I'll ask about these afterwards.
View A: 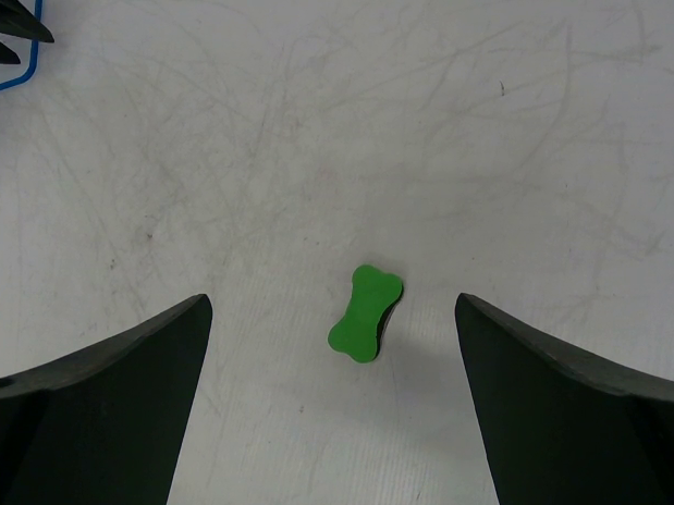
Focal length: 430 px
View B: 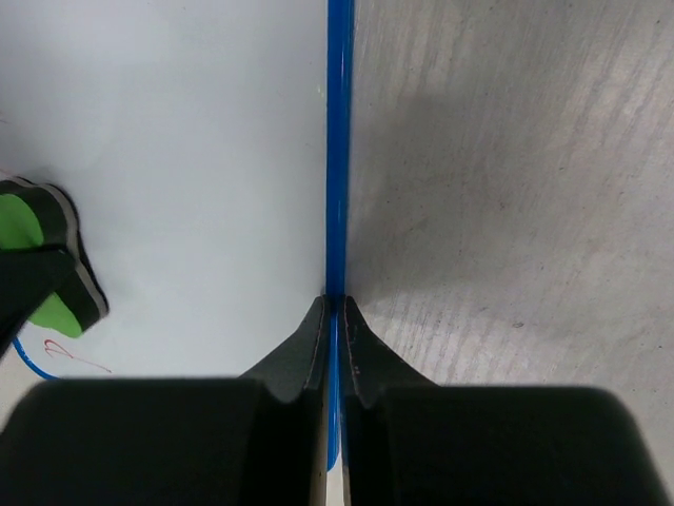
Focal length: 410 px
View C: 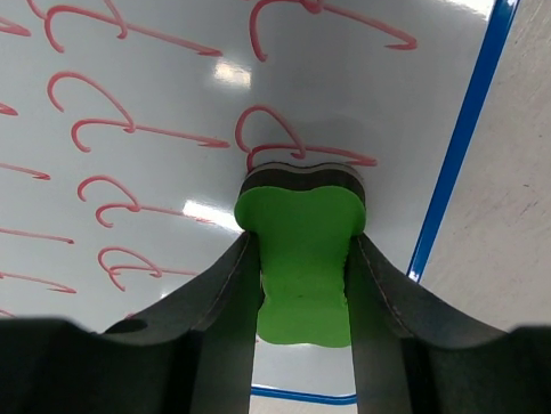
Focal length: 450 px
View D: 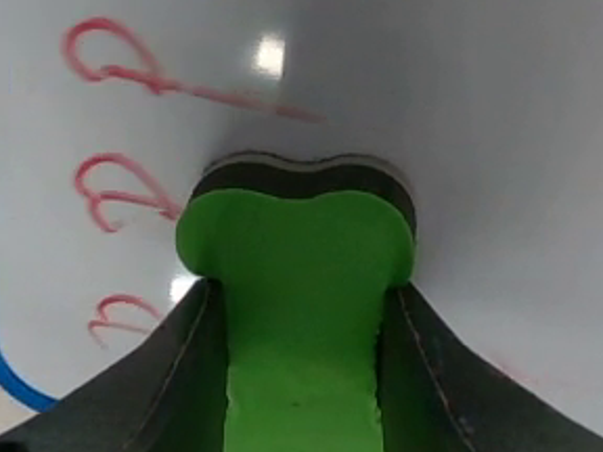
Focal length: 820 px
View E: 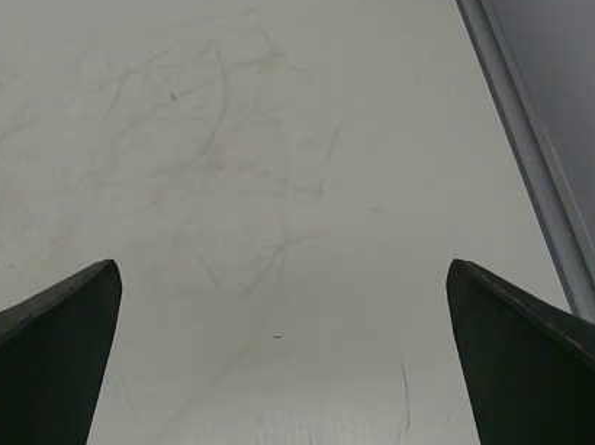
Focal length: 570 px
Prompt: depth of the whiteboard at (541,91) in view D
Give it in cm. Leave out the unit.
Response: 13

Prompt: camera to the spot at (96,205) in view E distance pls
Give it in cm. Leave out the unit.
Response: 45

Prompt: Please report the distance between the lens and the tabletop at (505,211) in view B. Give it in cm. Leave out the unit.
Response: 12

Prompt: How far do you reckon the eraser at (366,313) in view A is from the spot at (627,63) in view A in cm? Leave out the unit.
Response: 28

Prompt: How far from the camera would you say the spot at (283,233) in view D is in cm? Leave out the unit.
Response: 14

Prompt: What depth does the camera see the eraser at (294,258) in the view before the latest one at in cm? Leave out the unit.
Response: 14

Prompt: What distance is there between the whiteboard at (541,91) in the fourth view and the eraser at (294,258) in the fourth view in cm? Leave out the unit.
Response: 5

